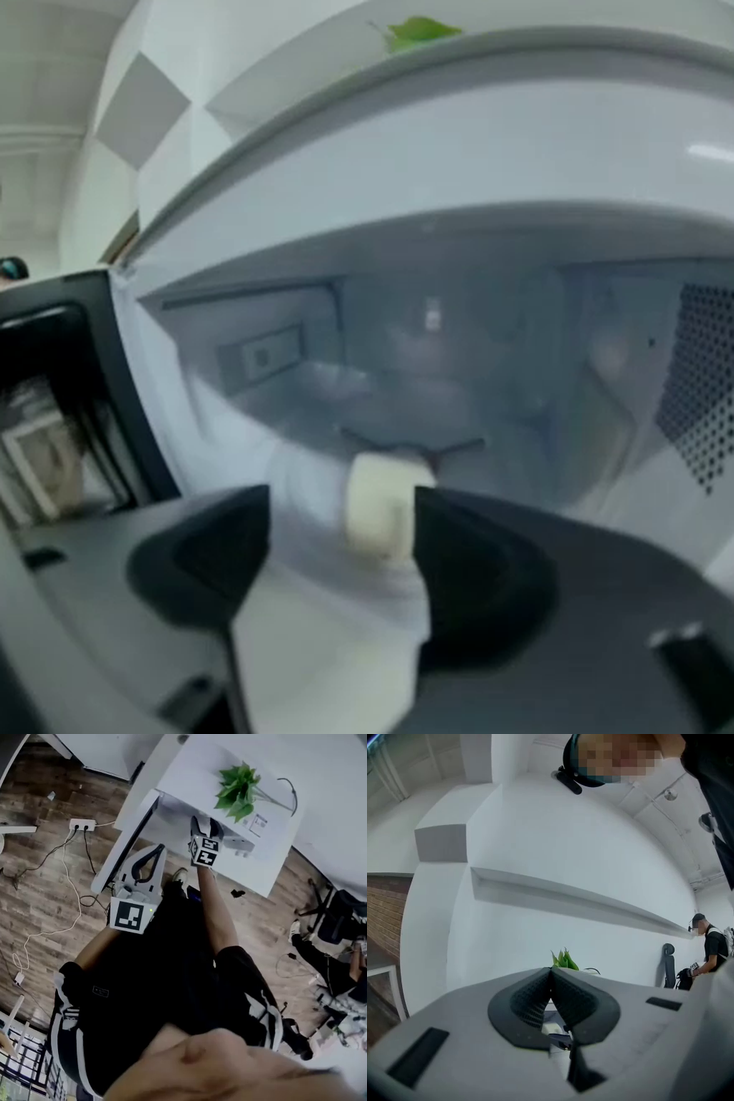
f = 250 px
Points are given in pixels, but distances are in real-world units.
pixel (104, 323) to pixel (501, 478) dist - 34 cm.
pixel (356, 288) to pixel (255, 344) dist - 16 cm.
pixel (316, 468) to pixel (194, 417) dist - 12 cm.
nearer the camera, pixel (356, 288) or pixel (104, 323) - Pixel (104, 323).
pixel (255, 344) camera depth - 26 cm.
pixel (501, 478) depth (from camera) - 21 cm.
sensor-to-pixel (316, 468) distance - 22 cm.
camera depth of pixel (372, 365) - 37 cm.
